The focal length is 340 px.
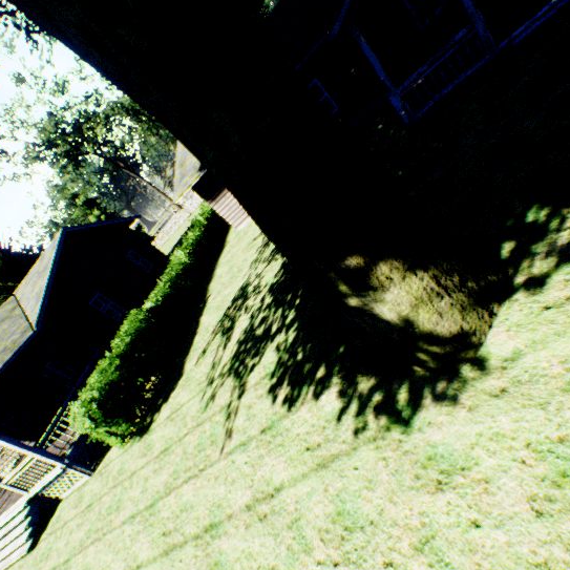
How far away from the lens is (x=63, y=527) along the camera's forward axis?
10.9 metres

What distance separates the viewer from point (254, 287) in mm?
12008

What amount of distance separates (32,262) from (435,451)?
1350 inches

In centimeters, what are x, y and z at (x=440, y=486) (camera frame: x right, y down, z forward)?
(176, 229, 371)

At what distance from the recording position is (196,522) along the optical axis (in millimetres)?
6334

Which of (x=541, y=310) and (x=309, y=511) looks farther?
(x=309, y=511)

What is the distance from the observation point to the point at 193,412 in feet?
30.6

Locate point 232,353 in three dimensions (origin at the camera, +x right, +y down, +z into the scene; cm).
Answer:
(-154, 202, 989)

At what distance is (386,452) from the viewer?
14.5 feet

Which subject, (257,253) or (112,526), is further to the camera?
(257,253)

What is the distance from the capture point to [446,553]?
329cm

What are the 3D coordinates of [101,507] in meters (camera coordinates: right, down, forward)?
(-5.40, 6.55, 9.80)

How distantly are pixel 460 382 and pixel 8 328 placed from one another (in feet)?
57.6

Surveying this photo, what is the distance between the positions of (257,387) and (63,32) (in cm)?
670

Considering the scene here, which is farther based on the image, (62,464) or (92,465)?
(92,465)

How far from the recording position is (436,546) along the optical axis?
11.1ft

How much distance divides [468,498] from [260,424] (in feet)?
13.7

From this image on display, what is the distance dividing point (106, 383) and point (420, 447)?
1025 centimetres

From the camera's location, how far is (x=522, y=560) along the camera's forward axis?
288 cm

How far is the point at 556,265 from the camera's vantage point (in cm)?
437

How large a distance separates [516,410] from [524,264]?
218 centimetres

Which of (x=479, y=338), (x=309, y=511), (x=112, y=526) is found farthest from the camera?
(x=112, y=526)

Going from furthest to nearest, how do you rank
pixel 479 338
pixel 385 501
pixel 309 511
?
pixel 309 511
pixel 479 338
pixel 385 501
